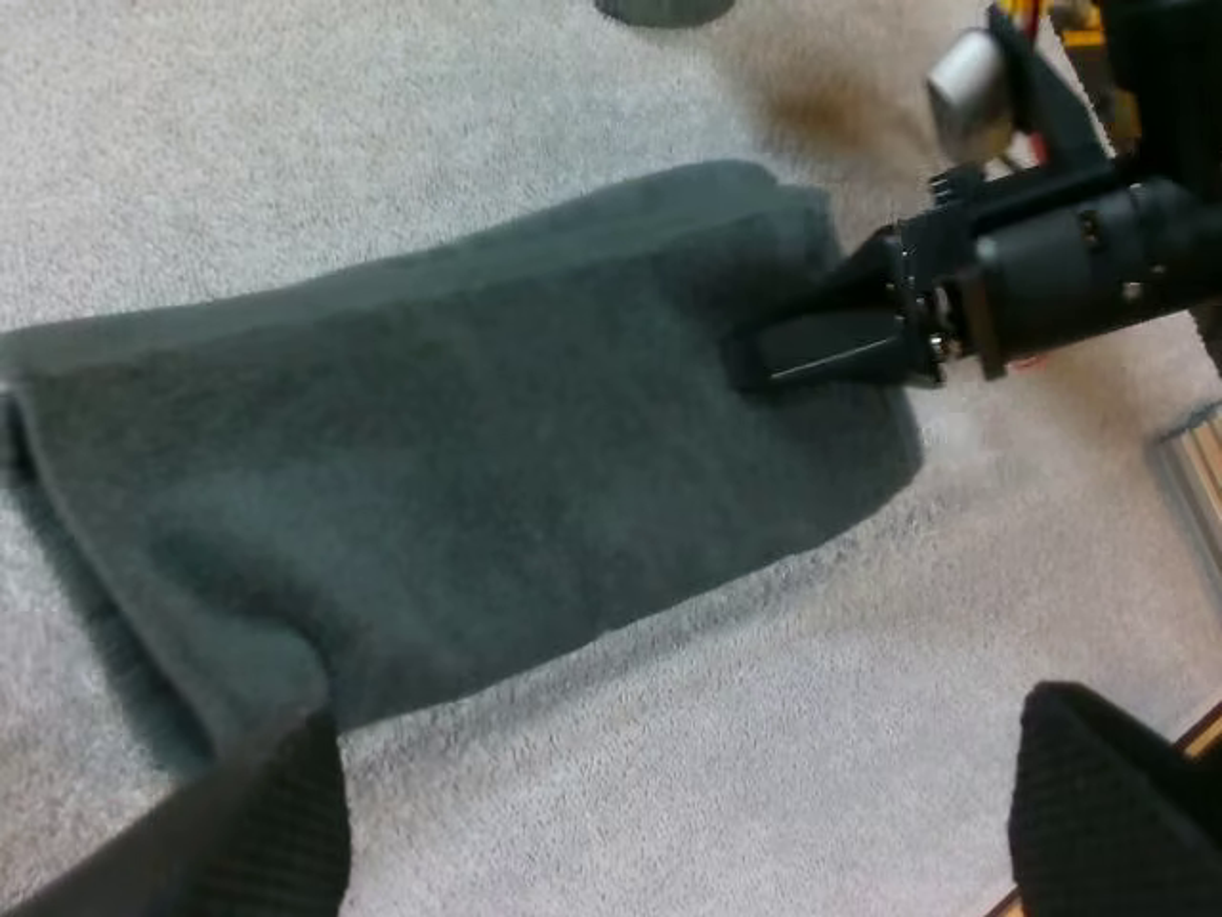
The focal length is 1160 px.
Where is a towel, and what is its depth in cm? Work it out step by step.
Position in the image: (480, 518)
Edge pixels: (400, 257), (522, 671)
Size in pixels = √((522 − 400)² + (671 − 257)²) = 432 px
True size ≈ 14.4 cm
Depth = focal length × true size / size in pixels = 1160 × 14.4 / 432 = 38.7 cm
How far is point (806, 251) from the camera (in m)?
0.474
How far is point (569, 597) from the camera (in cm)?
38.7
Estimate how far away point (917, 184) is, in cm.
53.4
